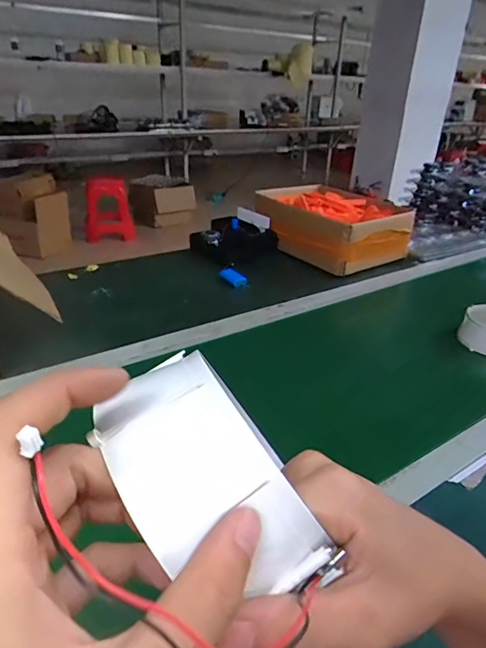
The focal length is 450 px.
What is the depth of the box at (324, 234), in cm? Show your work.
Opposite edges: (254, 205), (409, 245)
Real size ≈ 43.7 cm
Size in pixels = sqrt((409 - 254)^2 + (245 - 205)^2) = 160 px
Distance from the camera = focal length * real size / size in pixels = 450 * 43.7 / 160 = 122.9 cm
